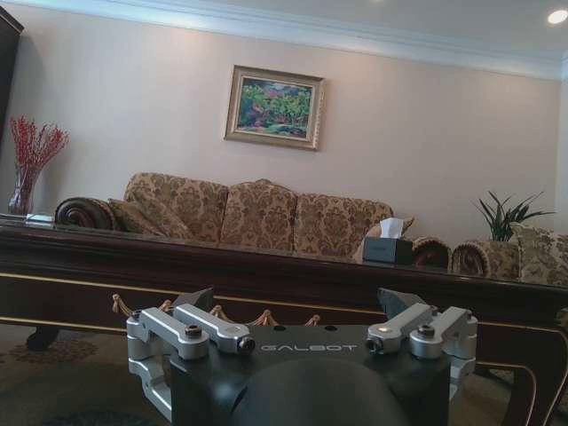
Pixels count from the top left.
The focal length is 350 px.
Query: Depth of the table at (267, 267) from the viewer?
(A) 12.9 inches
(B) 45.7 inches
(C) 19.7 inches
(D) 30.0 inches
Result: D
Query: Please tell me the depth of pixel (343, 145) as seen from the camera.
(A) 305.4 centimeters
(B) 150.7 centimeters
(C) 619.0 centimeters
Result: A
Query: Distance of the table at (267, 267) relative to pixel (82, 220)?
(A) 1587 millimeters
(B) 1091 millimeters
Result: A
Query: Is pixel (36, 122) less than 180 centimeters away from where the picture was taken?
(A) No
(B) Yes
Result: A
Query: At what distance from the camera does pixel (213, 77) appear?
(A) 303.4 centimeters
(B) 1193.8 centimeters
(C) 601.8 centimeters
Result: A
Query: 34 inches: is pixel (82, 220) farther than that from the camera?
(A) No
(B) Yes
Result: B
